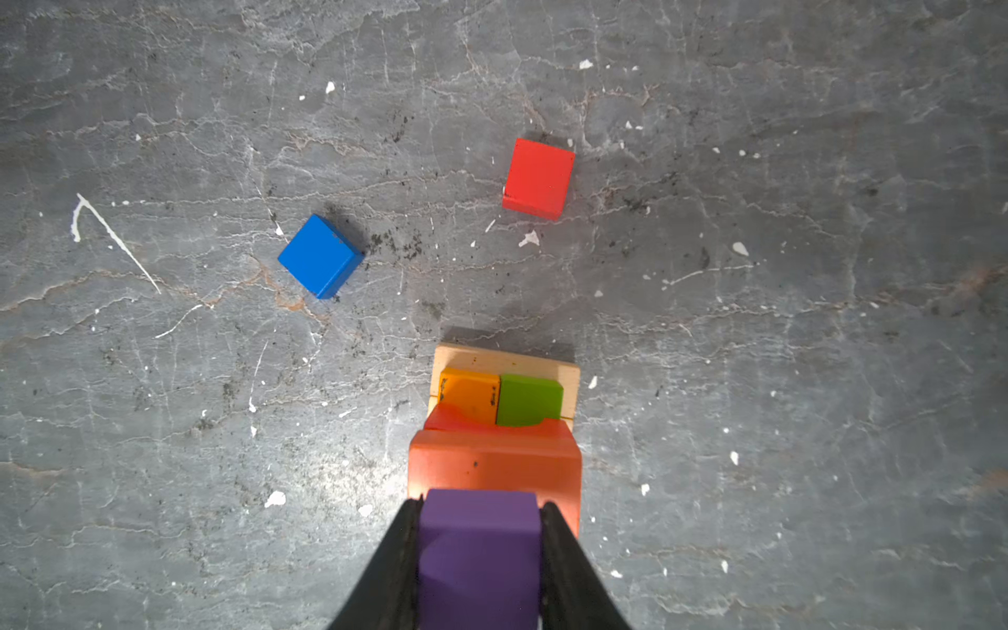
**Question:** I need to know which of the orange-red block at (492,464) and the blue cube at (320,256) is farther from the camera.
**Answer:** the blue cube

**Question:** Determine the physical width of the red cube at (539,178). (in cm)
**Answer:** 3.0 cm

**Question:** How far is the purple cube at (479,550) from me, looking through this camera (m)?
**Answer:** 0.084 m

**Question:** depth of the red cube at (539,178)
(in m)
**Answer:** 0.174 m

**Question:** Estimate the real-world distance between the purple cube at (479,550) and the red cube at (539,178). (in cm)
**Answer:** 15.0 cm

